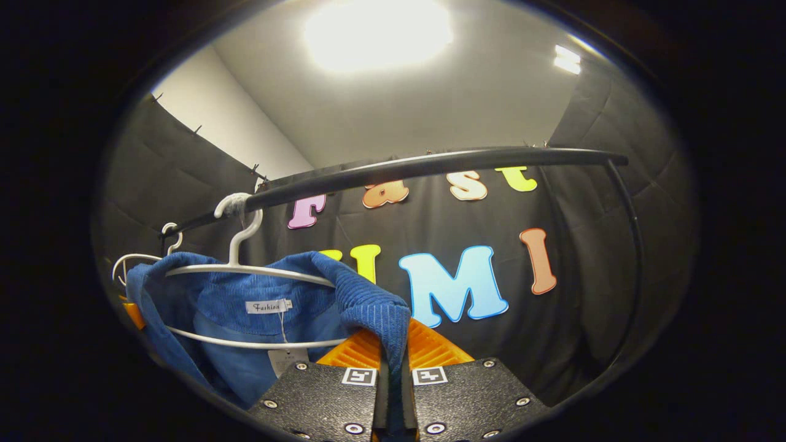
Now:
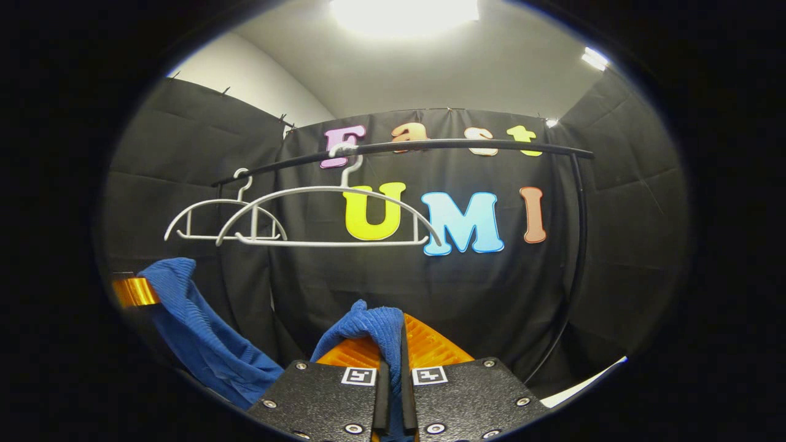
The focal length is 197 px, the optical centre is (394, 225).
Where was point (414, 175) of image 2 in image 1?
[390, 235]
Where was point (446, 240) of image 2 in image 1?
[434, 311]
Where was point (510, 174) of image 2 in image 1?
[506, 219]
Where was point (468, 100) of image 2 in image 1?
[449, 140]
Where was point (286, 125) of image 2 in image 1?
[258, 177]
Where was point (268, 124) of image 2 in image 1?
[238, 174]
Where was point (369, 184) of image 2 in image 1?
[339, 248]
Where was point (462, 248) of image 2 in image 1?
[455, 317]
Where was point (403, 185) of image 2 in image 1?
[377, 248]
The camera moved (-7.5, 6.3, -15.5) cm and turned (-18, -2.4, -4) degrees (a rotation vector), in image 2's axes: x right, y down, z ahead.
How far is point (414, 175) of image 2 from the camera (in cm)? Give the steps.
Same point in image 1: (390, 235)
Lens distortion: too large to triangulate
Depth ≈ 91.5 cm
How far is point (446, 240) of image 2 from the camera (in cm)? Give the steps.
Same point in image 1: (434, 311)
Lens distortion: too large to triangulate
Depth ≈ 79.7 cm
